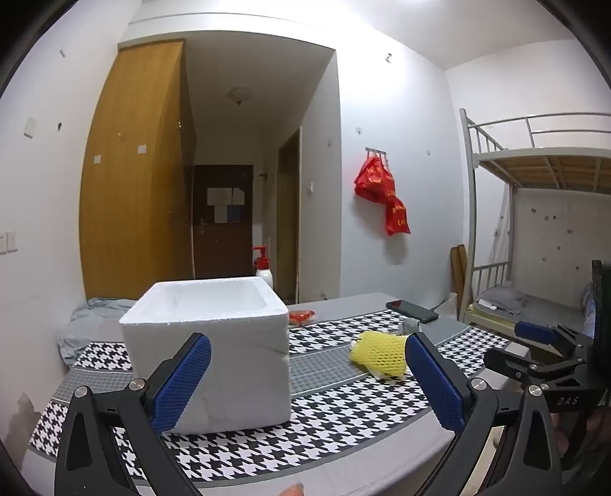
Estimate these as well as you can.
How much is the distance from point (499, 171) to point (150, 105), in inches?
101 in
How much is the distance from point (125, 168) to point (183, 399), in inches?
65 in
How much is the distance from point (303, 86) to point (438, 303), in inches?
107 in
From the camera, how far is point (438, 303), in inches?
85 in
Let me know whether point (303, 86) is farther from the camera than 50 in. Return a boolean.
true
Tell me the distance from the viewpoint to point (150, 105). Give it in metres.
1.04 m
